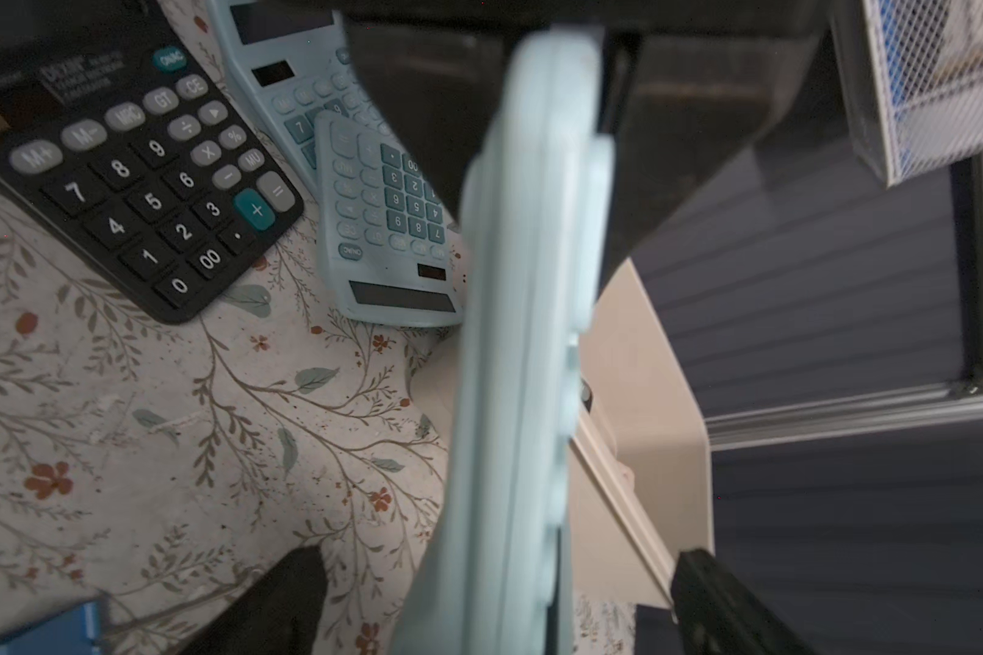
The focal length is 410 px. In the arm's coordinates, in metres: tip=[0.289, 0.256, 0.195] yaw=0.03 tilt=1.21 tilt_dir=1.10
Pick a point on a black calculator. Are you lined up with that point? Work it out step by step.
Black calculator: at (118, 160)
Going straight down, the gripper lands at: (201, 570)
Offset right in the picture ≈ -0.096 m
Offset up in the picture ≈ 0.158 m
Picture right, in the arm's axes = (cos(yaw), sin(yaw)) = (cos(0.03), sin(0.03)) = (1.000, 0.030)
Picture up, in the arm's axes = (-sin(yaw), cos(yaw)) = (-0.030, 1.000)
Move = offset right × picture right + offset up × picture up = -0.096 × (1.000, 0.030) + 0.158 × (-0.030, 1.000) = (-0.101, 0.155) m
Target = tip + move = (0.289, 0.256) + (-0.101, 0.155) = (0.188, 0.411) m
Length of the move = √((-0.101)² + 0.155²) = 0.185 m
Lined up (within 0.02 m)? 0.185 ≥ 0.02, so no
